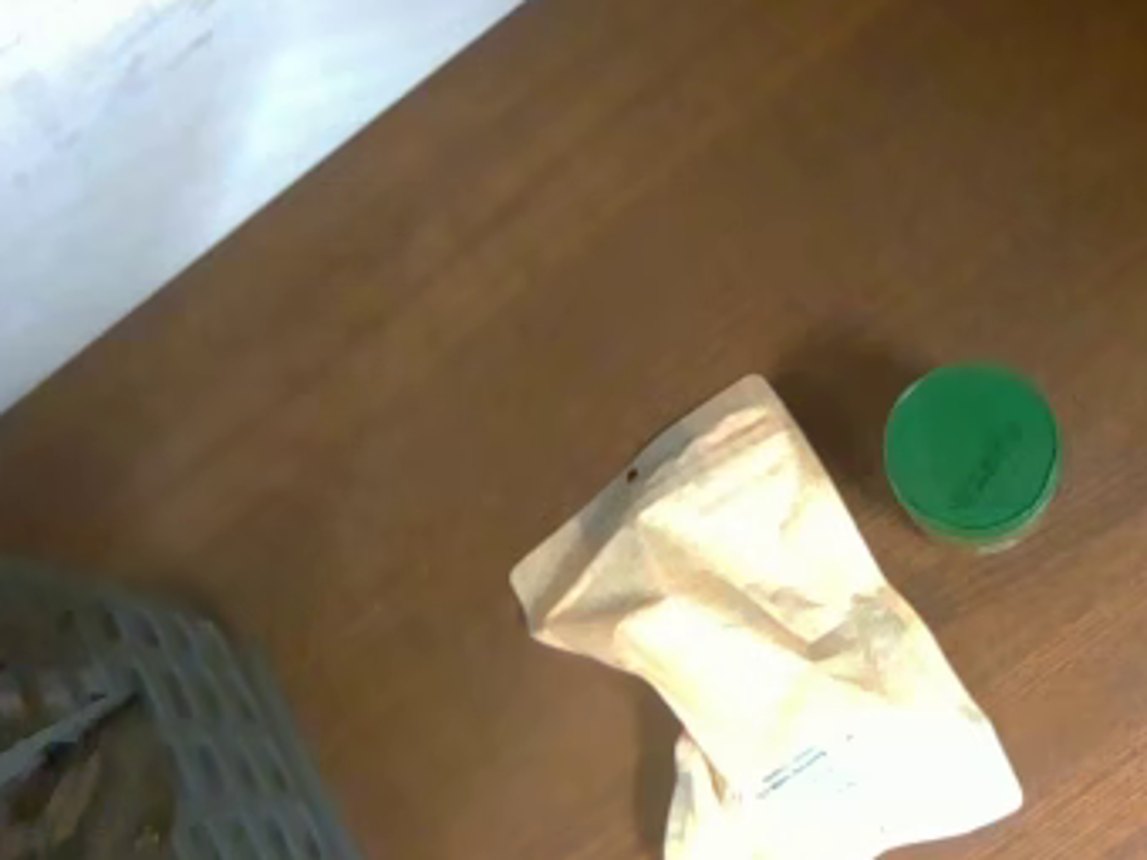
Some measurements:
the white pouch @ column 703, row 578 observed depth	0.471 m
the green-lidded jar @ column 973, row 433 grasp width	0.064 m
